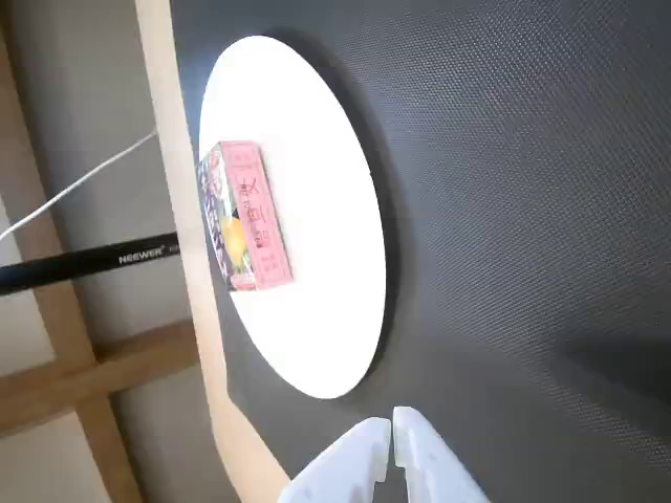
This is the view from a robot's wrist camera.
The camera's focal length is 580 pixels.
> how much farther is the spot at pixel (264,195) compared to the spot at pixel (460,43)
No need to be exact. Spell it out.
ninety-four millimetres
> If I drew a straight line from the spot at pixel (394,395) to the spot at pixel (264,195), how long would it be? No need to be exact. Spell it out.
ninety-four millimetres
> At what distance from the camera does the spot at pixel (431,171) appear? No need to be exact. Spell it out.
one hundred fifty-six millimetres
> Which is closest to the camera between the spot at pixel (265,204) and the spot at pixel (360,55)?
the spot at pixel (360,55)
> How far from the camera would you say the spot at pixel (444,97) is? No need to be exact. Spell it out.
one hundred forty-four millimetres
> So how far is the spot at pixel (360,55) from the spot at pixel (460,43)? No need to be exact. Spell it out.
thirty-eight millimetres
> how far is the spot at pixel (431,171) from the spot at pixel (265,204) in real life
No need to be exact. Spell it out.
ninety-four millimetres
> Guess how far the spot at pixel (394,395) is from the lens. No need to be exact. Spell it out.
two hundred two millimetres
